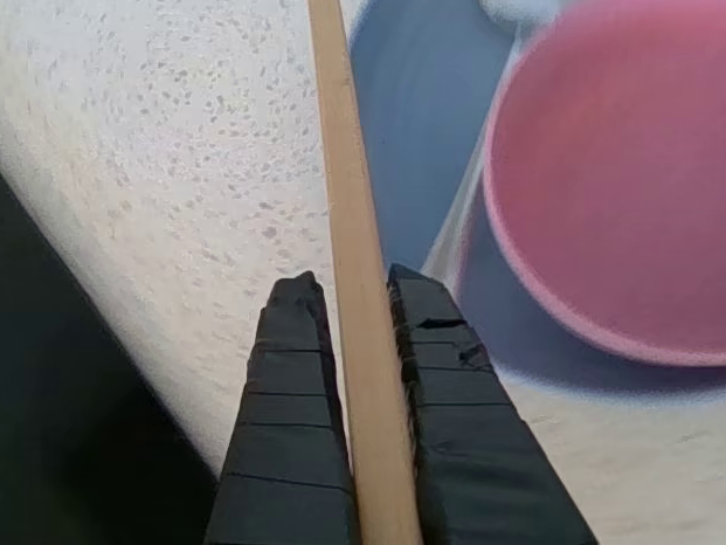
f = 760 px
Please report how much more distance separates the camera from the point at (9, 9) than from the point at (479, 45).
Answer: Around 8.0 centimeters
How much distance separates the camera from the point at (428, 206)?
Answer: Around 27.9 centimeters
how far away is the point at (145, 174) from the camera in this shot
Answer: Around 32.8 centimeters
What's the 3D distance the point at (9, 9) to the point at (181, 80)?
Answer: Around 11.5 centimeters
